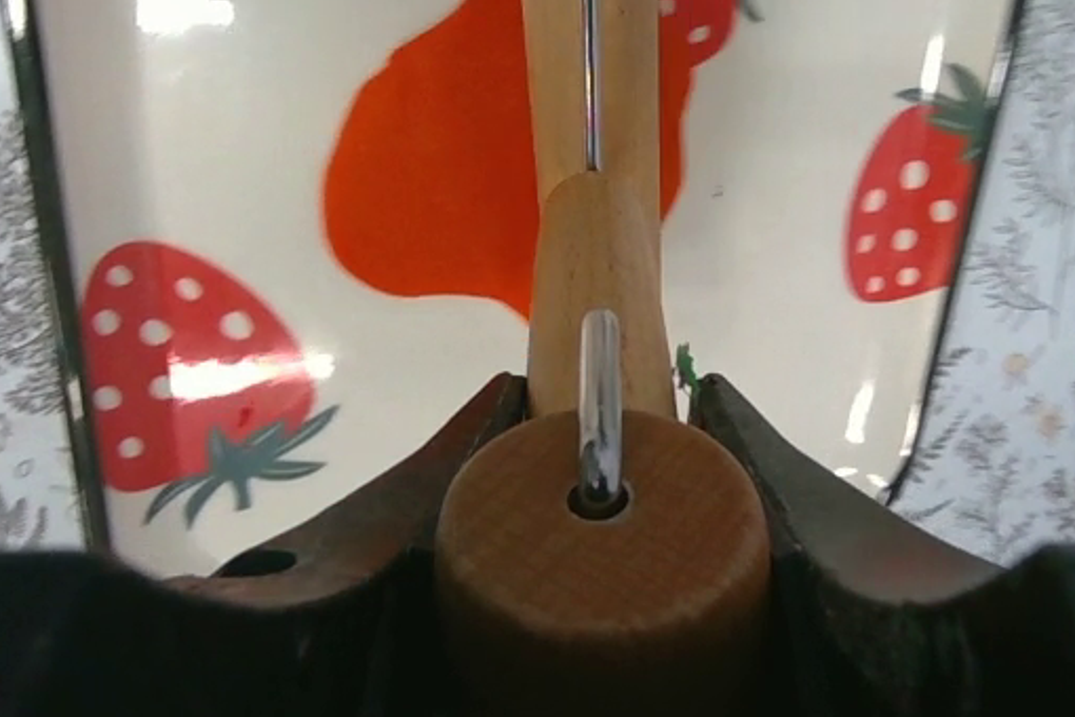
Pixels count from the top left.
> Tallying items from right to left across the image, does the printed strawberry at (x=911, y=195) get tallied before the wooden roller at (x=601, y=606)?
Yes
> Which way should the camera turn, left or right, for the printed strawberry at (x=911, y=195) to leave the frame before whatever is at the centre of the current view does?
Left
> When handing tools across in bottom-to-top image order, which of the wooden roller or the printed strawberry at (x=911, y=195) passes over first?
The wooden roller
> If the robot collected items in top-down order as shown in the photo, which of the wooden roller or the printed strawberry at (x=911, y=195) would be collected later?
The wooden roller
